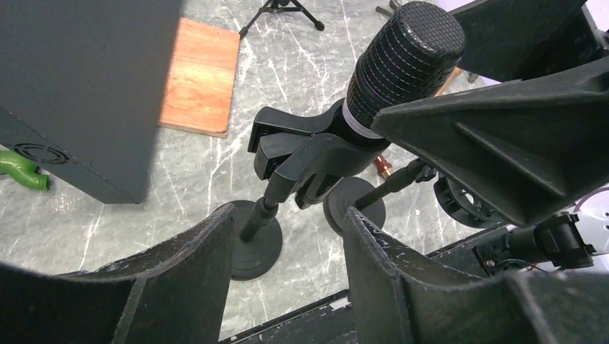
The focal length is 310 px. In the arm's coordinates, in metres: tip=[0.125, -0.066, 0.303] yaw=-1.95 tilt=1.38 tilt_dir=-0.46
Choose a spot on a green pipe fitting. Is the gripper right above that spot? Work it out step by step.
Green pipe fitting: pixel (18, 166)
Going straight down, the gripper lands at: (214, 286)
Error right in the image ≈ -0.236 m
Error up in the image ≈ 0.112 m
Image right, in the arm's axes = (cos(yaw), sin(yaw)) = (cos(-1.95), sin(-1.95)) = (-0.370, -0.929)
Image up, in the arm's axes = (-sin(yaw), cos(yaw)) = (0.929, -0.370)
Move = error right × image right + error up × image up = -0.236 × (-0.370, -0.929) + 0.112 × (0.929, -0.370) = (0.191, 0.178) m
New position = tip + move = (0.125, -0.066) + (0.191, 0.178) = (0.316, 0.112) m
Length of the move = √(0.191² + 0.178²) = 0.261 m
Lined up (within 0.02 m)? 0.261 ≥ 0.02, so no
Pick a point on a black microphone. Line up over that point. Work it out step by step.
Black microphone: pixel (411, 56)
Going straight down, the gripper lands at: (214, 286)
Error right in the image ≈ 0.034 m
Error up in the image ≈ 0.055 m
Image right, in the arm's axes = (cos(yaw), sin(yaw)) = (cos(-1.95), sin(-1.95)) = (-0.370, -0.929)
Image up, in the arm's axes = (-sin(yaw), cos(yaw)) = (0.929, -0.370)
Move = error right × image right + error up × image up = 0.034 × (-0.370, -0.929) + 0.055 × (0.929, -0.370) = (0.039, -0.052) m
New position = tip + move = (0.125, -0.066) + (0.039, -0.052) = (0.164, -0.118) m
Length of the move = √(0.039² + (-0.052)²) = 0.065 m
Lined up before the move (within 0.02 m)? 0.065 ≥ 0.02, so no
